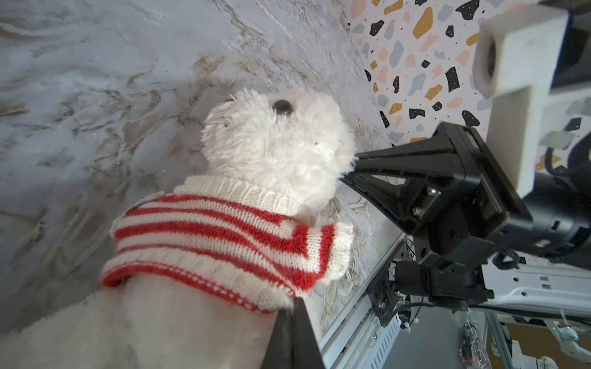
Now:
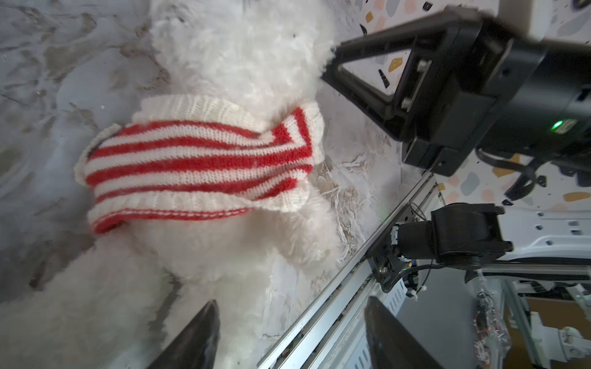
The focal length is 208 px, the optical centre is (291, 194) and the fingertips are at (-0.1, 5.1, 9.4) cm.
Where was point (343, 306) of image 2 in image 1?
[346, 339]
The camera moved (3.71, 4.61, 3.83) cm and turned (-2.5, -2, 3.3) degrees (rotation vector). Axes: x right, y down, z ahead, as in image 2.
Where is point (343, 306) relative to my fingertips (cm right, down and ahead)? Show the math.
Match in image 1: (346, 339)
Lens distortion: small, but non-square pixels can throw off triangulation
Estimated depth ≈ 29.3 cm
Right of the camera ≈ 7.2 cm
Down from the camera ≈ 14.8 cm
Offset = (right, down, depth) - fingertips = (7.2, 14.8, 29.3) - (-0.1, 5.1, 9.4) = (7.3, 9.7, 19.9) cm
Is that point where the fingertips would close? no
